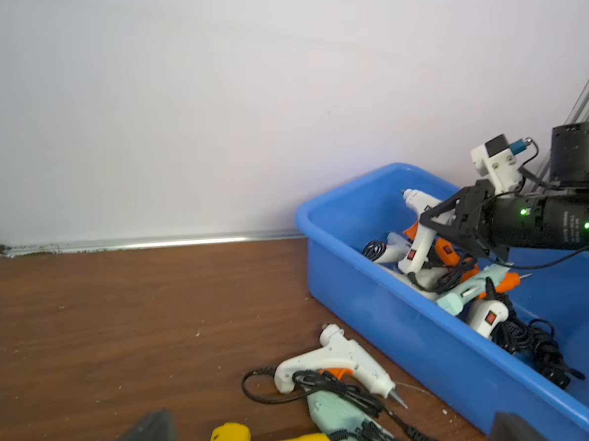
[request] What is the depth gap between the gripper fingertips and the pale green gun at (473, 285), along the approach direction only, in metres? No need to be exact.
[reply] The pale green gun at (473, 285) is 0.28 metres ahead.
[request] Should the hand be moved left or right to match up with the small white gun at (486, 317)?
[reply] Right, no doubt.
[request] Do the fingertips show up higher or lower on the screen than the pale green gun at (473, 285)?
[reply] The fingertips are lower in the picture.
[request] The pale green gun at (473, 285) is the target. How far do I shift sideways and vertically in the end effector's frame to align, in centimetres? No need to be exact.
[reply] The in-plane displacement from the gripper axis to the pale green gun at (473, 285) amounts to 19 centimetres to the right and 16 centimetres down.
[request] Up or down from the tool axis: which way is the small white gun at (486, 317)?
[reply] In the gripper frame, pointing straight at the small white gun at (486, 317) requires the gripper to move down.
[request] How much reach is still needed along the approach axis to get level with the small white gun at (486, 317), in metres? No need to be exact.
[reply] The small white gun at (486, 317): 0.24 metres.
